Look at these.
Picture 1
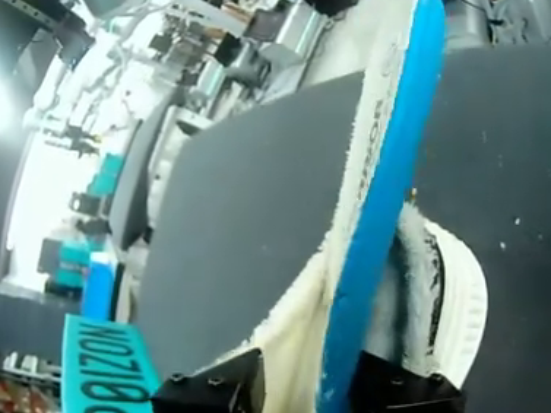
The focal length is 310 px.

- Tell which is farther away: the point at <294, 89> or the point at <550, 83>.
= point at <294, 89>
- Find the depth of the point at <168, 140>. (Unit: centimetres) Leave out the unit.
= 118.5
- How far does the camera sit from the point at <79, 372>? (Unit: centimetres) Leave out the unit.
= 32.1
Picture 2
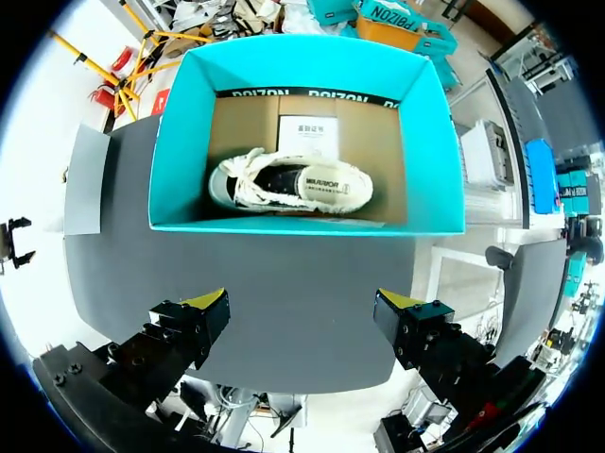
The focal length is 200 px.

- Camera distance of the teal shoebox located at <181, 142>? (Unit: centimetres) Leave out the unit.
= 24.3
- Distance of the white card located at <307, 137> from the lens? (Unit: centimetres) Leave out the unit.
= 34.6
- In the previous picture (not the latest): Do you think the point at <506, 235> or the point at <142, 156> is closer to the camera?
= point at <506, 235>
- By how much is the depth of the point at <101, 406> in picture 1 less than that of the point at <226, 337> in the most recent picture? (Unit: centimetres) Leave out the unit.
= 7.7
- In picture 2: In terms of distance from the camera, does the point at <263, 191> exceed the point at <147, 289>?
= no
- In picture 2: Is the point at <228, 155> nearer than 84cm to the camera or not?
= yes
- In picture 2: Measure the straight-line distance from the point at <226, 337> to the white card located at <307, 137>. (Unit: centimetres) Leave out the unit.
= 43.5
